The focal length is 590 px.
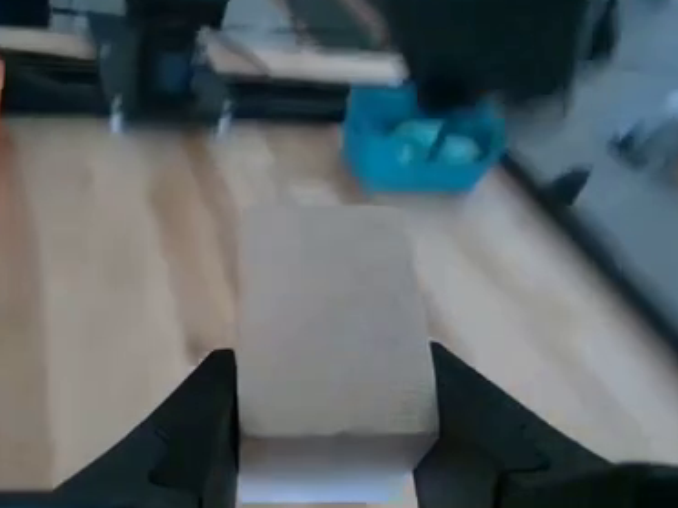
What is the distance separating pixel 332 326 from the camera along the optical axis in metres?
0.09

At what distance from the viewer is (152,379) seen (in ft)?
1.17

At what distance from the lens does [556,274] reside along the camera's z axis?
0.58 metres

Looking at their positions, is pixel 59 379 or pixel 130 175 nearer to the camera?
pixel 59 379

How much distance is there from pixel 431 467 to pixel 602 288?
557 millimetres

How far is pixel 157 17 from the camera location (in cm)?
51.0

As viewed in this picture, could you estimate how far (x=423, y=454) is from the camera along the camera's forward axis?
79 mm

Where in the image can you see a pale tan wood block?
(328, 377)

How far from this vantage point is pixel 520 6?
0.15m

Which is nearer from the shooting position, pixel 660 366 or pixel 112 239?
pixel 112 239

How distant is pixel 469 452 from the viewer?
0.234ft

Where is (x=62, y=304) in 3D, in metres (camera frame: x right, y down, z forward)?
(-0.187, 0.035, 0.375)

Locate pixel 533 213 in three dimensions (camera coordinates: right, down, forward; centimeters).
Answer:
(19.9, -4.1, 65.4)

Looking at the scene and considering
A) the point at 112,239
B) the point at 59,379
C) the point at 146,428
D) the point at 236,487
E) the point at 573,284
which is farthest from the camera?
the point at 573,284

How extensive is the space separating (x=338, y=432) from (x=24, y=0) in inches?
37.21

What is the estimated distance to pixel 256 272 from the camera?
0.10 metres

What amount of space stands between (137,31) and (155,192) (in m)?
0.16
